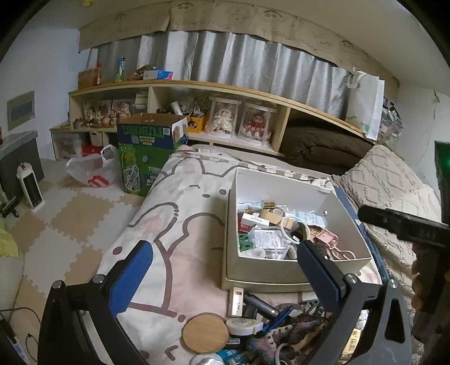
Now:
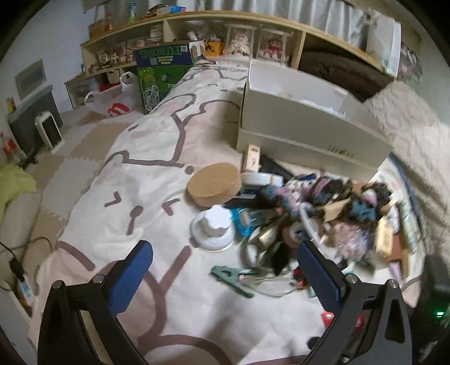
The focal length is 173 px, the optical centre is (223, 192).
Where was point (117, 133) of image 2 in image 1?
[98, 212]
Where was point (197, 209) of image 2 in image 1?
[193, 353]
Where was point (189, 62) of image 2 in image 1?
[171, 146]
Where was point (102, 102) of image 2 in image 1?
[83, 169]
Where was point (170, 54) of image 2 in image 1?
[152, 135]
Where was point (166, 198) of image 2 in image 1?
[166, 347]
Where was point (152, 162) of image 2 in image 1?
[146, 307]
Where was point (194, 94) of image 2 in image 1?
[176, 204]
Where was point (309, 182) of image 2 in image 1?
[286, 327]
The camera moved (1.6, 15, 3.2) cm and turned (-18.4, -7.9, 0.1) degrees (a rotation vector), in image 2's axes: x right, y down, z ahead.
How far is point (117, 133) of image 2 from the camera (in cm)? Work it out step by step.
Same point in image 1: (98, 212)
Lens distortion: too large to triangulate
Depth by eye ≈ 66.0 cm
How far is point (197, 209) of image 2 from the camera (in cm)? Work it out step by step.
Same point in image 1: (193, 353)
Lens distortion: too large to triangulate
Depth by eye ≈ 20.4 cm
